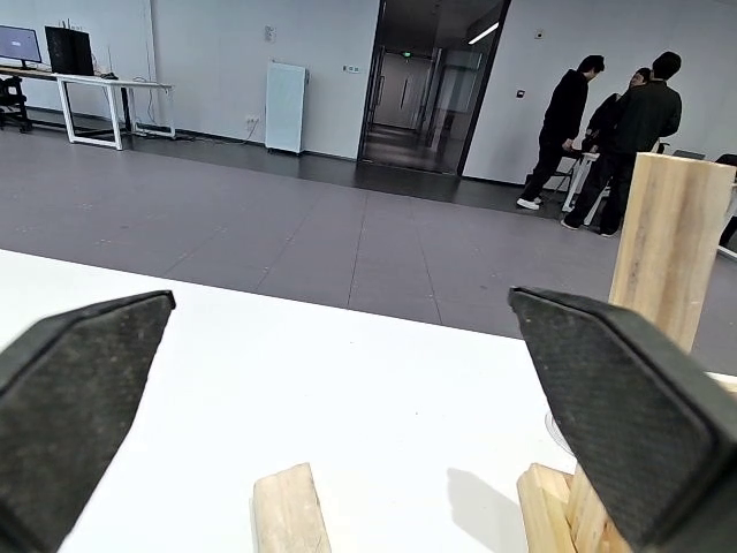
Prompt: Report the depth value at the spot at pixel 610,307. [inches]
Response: The spot at pixel 610,307 appears at a camera distance of 2.9 inches.

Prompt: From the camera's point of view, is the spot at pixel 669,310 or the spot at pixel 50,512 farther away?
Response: In this photo, of the spot at pixel 50,512 and the spot at pixel 669,310, the more distant one is the spot at pixel 669,310.

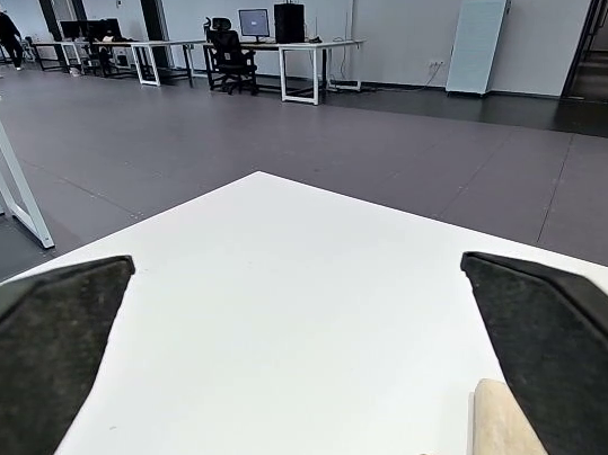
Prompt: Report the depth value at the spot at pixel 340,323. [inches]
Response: The spot at pixel 340,323 appears at a camera distance of 12.3 inches.

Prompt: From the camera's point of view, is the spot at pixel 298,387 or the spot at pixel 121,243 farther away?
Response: In this photo, of the spot at pixel 121,243 and the spot at pixel 298,387, the more distant one is the spot at pixel 121,243.

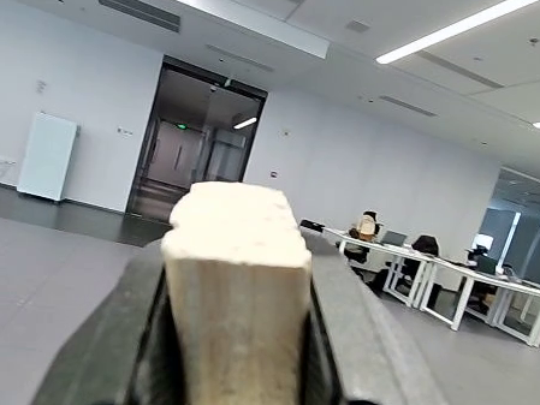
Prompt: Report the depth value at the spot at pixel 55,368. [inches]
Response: The spot at pixel 55,368 appears at a camera distance of 2.2 inches.

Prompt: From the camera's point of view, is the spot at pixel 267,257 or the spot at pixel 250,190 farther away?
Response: In this photo, of the spot at pixel 250,190 and the spot at pixel 267,257, the more distant one is the spot at pixel 250,190.

